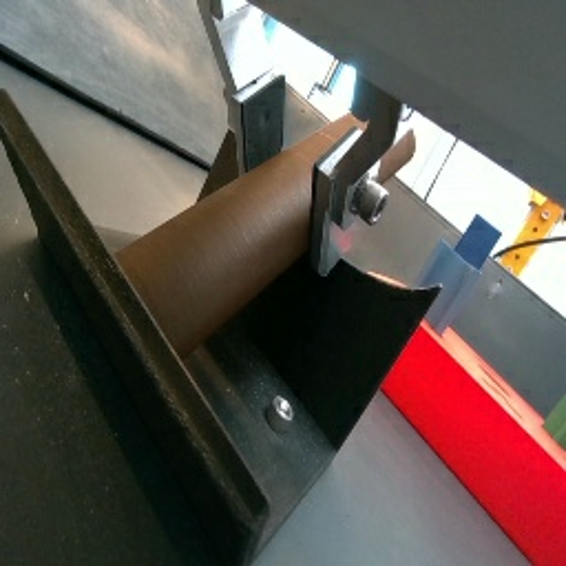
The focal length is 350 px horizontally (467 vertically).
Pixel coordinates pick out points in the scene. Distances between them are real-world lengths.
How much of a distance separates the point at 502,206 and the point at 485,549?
2375mm

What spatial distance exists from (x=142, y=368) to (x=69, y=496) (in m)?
0.03

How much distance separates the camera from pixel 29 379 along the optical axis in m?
0.09

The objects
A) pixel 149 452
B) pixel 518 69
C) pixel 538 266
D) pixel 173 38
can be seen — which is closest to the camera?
pixel 518 69

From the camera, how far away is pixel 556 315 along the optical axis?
1.550 ft

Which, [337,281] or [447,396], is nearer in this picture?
[337,281]

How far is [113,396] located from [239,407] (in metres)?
0.04

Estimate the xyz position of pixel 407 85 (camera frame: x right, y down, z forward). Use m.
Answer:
(0.027, -0.030, 0.069)

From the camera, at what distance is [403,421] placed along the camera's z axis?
25.7 cm

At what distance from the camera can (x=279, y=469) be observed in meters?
0.12

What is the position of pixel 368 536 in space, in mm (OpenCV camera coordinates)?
(37, 76, 137)

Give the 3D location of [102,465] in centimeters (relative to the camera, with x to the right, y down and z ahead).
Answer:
(-4.5, 3.5, 8.8)

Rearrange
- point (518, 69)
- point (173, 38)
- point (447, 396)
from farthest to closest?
1. point (173, 38)
2. point (447, 396)
3. point (518, 69)

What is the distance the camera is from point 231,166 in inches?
7.12

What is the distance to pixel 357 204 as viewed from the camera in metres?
0.12

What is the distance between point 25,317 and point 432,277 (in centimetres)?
28.3

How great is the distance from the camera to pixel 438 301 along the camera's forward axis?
29.2 cm

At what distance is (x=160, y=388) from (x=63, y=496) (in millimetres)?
33

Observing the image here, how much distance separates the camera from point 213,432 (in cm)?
6.6

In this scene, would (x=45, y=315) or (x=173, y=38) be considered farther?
(x=173, y=38)

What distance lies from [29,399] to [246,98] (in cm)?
9.7

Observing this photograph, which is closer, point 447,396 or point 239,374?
point 239,374

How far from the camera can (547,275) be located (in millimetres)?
2233
